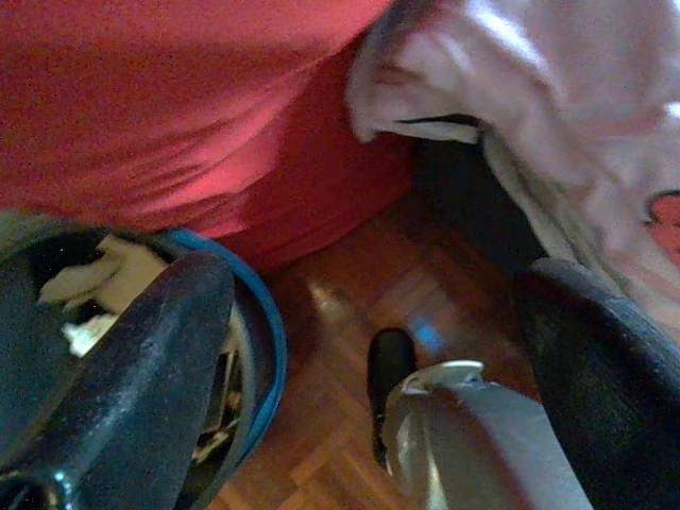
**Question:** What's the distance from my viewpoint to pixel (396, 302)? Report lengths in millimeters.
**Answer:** 665

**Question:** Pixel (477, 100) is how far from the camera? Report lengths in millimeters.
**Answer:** 294

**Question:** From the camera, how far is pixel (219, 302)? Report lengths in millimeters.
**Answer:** 89

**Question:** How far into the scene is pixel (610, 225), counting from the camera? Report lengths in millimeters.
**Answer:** 288

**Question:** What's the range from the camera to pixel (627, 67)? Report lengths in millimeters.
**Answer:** 238

